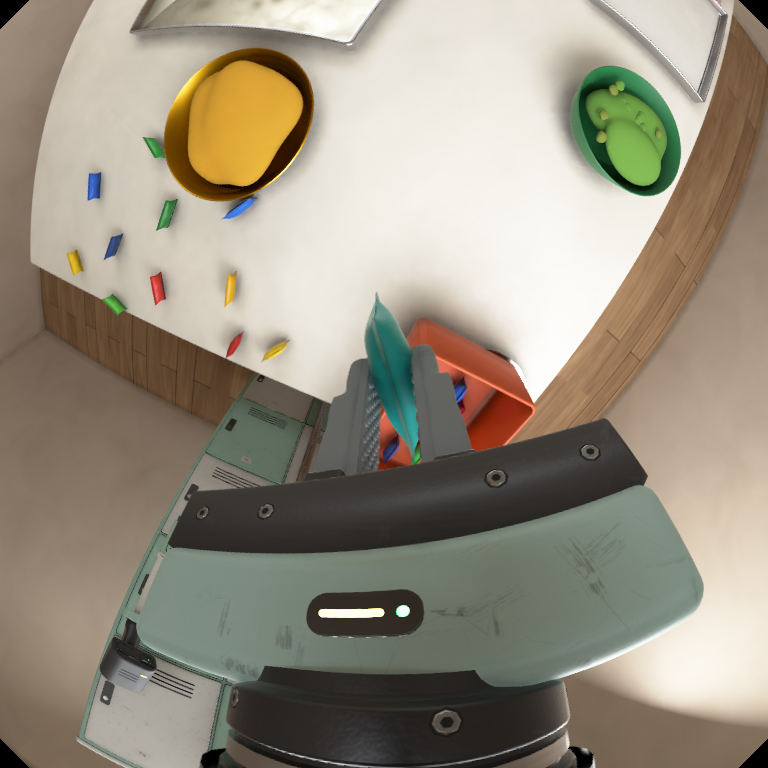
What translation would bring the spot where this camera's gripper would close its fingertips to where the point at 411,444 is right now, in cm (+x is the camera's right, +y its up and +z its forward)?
(0.8, -3.5, -0.7)

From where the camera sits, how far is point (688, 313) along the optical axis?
1184mm

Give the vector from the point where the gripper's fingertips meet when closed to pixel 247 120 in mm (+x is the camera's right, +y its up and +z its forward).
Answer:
(-223, 414, 193)

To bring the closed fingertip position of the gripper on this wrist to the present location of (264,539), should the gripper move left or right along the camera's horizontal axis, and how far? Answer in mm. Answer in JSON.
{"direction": "left", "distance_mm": 30}

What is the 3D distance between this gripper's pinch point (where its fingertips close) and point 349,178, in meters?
0.507

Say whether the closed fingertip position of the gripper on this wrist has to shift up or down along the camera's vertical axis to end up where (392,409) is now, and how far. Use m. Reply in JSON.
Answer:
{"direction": "down", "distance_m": 0.018}

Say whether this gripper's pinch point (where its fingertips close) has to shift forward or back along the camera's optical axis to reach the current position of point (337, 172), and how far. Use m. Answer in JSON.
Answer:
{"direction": "forward", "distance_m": 0.333}

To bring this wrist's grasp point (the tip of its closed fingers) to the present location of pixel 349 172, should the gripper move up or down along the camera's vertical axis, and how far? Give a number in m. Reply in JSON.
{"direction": "up", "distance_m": 0.380}

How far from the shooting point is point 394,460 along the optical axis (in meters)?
0.865

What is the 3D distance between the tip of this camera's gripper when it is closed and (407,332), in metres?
0.519

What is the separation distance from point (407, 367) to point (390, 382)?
1.4cm

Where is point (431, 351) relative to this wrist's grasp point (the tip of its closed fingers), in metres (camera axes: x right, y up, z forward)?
(0.016, 0.007, -0.015)

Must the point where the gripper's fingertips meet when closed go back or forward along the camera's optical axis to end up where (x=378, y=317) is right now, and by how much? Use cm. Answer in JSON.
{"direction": "back", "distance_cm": 3.2}

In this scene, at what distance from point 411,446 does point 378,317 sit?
62 mm

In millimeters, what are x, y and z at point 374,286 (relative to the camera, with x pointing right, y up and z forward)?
(-19, 194, 608)

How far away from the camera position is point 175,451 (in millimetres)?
1575

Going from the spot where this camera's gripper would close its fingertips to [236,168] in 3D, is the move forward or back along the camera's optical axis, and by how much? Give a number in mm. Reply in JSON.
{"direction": "forward", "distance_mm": 244}

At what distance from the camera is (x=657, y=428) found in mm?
1237

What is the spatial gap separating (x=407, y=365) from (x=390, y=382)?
0.015 m

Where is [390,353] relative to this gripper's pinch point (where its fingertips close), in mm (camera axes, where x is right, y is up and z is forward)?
(-3, 5, -29)
